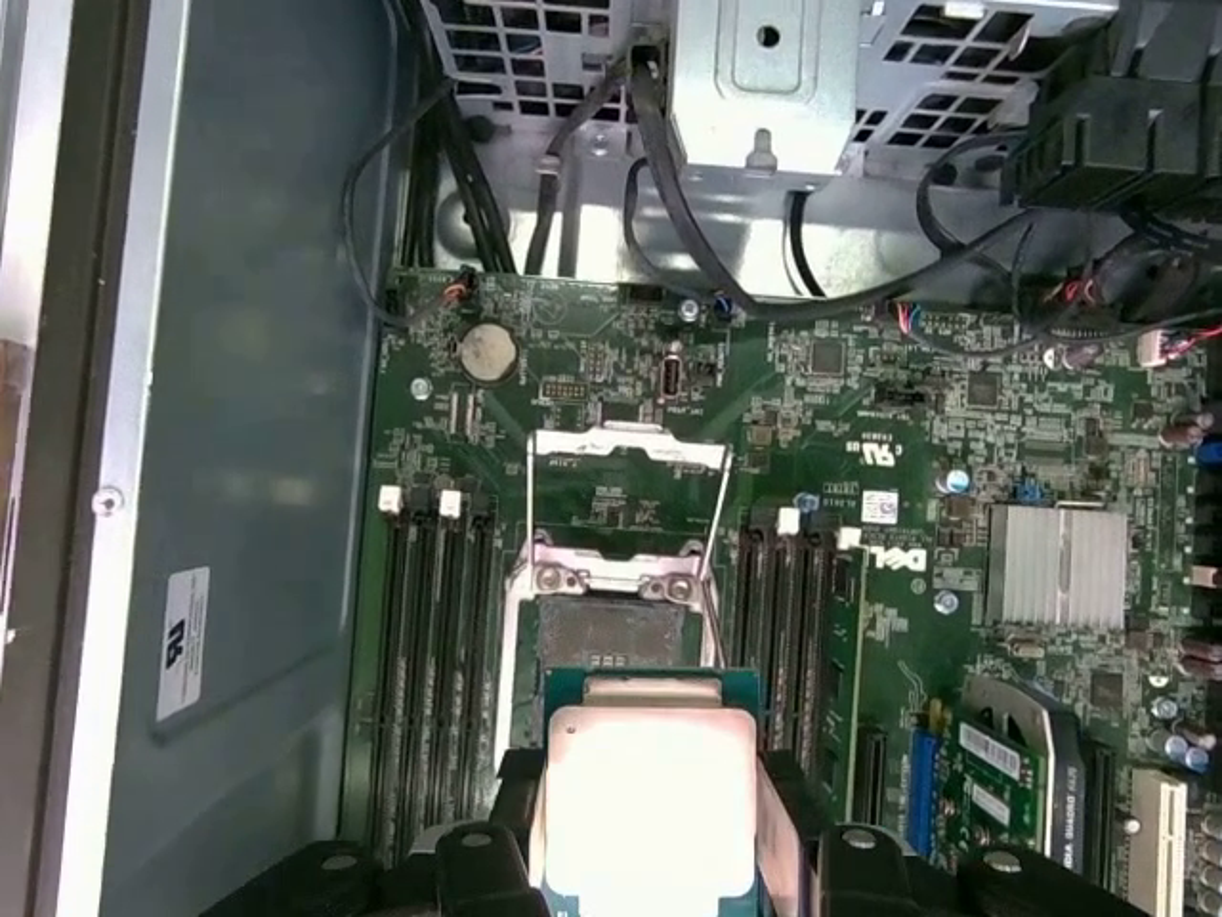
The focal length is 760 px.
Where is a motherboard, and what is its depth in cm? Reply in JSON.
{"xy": [625, 476], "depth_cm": 27.3}
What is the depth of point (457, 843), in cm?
10.6
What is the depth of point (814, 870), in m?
0.11
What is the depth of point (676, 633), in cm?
26.7
